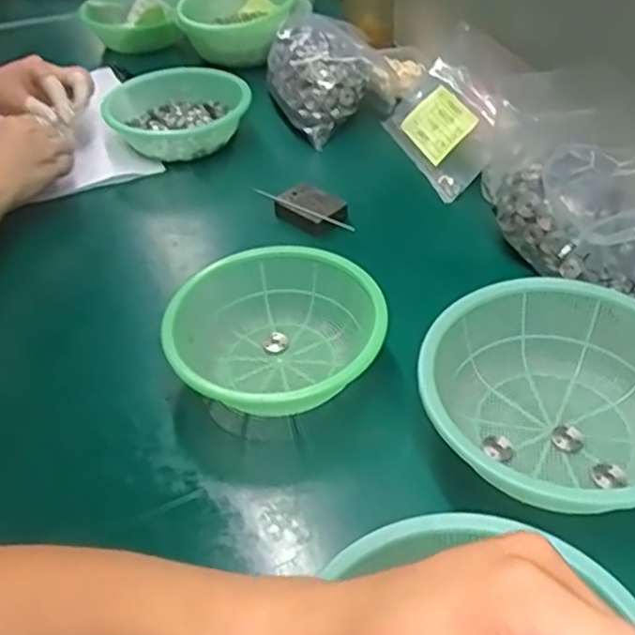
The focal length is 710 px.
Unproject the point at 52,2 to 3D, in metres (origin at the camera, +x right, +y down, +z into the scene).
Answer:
(-0.462, -0.549, 1.226)

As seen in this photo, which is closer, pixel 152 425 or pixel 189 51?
pixel 152 425

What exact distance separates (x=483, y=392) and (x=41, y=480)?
0.336m

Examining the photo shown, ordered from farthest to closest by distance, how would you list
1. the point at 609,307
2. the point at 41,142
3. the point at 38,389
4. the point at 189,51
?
the point at 189,51 → the point at 41,142 → the point at 38,389 → the point at 609,307

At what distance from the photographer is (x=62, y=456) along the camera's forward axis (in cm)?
54.0

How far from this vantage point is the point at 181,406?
1.851 ft

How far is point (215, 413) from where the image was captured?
0.553 m

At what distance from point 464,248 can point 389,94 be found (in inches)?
10.40

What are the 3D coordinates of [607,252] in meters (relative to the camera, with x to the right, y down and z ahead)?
(0.244, -0.054, 0.594)

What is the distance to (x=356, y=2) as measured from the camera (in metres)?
0.987

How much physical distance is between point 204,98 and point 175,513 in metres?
0.563

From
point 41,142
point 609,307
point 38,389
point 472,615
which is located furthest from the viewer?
point 41,142

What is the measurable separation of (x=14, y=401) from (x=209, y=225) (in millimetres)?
344

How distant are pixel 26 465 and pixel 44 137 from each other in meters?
0.354

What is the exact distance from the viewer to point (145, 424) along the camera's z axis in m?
0.542

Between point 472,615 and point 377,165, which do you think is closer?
point 472,615

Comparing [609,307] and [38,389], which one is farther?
[38,389]

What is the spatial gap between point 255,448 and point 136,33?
0.701 metres

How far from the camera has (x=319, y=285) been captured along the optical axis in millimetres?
615

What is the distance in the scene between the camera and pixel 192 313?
568mm

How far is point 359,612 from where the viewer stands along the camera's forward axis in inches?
8.68

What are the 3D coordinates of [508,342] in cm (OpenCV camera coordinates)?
(14.8, 1.9, 55.0)

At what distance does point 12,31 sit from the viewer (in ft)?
3.626
